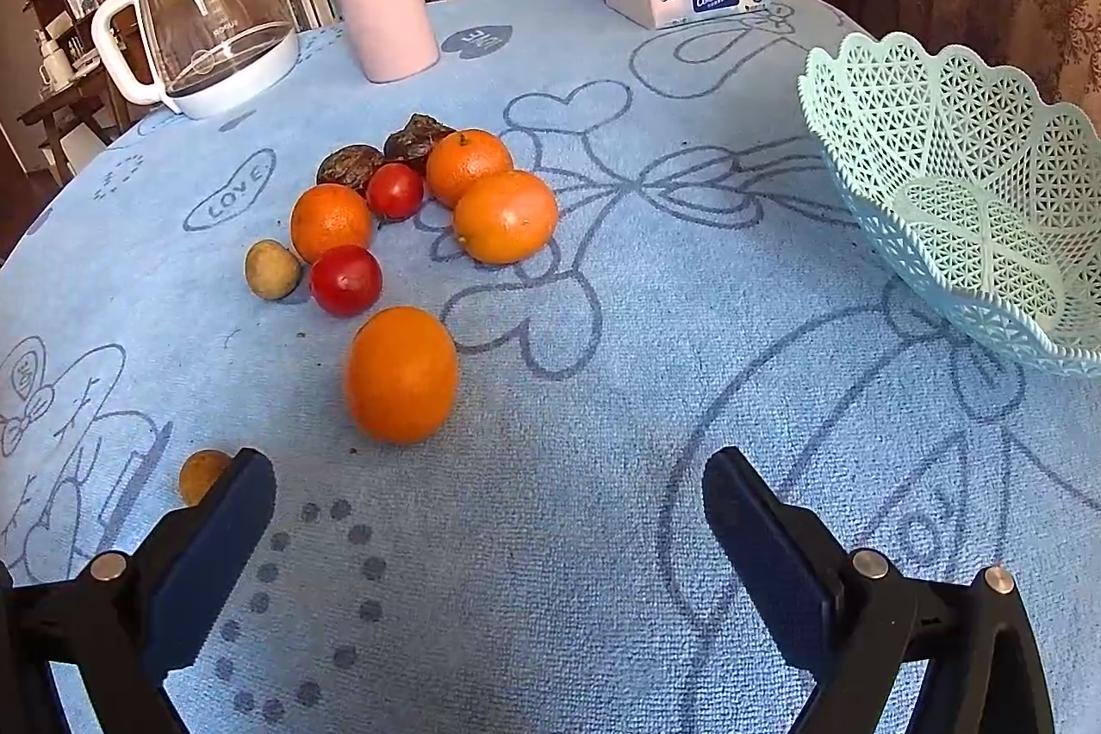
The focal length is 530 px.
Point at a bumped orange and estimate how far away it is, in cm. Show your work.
Pixel: (401, 375)
Edges: (390, 443), (413, 306)
Apparent size = √((413 - 390)² + (443 - 306)²) = 139 px
Real size ≈ 4.3 cm
Depth = focal length × real size / apparent size = 530 × 4.3 / 139 = 16.4 cm
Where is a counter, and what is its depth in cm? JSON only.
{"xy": [575, 603], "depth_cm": 12.2}
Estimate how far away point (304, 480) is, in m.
0.165
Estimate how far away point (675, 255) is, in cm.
19.8
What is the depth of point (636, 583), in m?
0.122
